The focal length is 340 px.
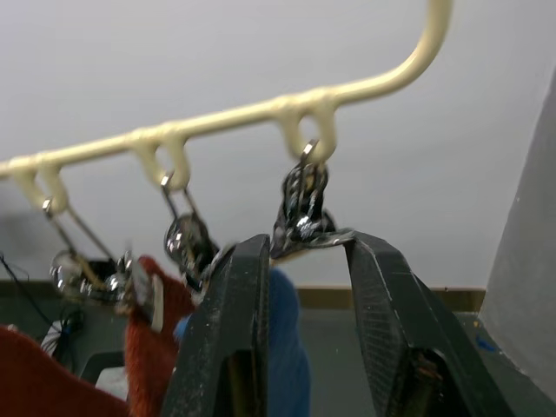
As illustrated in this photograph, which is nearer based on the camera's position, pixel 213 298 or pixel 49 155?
pixel 213 298

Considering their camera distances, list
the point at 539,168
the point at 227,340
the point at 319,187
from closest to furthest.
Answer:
the point at 227,340 → the point at 319,187 → the point at 539,168

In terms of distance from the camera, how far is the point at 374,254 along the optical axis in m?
0.081

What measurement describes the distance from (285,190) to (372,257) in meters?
0.044

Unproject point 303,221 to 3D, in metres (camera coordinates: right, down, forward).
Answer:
(0.008, 0.005, 0.110)

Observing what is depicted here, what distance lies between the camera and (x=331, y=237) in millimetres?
102

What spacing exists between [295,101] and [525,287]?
85.5 centimetres

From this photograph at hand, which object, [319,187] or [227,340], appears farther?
[319,187]

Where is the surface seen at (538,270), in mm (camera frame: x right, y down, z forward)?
(544, 133, 706)

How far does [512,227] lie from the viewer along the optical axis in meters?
0.762

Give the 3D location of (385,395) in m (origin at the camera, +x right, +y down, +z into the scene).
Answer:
(0.022, 0.039, 0.069)

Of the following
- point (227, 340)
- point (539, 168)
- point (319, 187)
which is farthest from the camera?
point (539, 168)

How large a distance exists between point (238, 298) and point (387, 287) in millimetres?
31

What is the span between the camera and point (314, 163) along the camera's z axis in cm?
11.9

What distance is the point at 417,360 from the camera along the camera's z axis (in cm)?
6.0

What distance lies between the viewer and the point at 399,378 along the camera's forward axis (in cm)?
6.4

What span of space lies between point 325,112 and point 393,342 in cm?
8.5

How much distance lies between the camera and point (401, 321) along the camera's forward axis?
64 mm

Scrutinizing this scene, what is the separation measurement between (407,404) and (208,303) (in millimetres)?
44

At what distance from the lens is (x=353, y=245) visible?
9.5 cm

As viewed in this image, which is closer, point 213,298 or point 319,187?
point 213,298

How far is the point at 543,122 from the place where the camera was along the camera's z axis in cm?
63.7
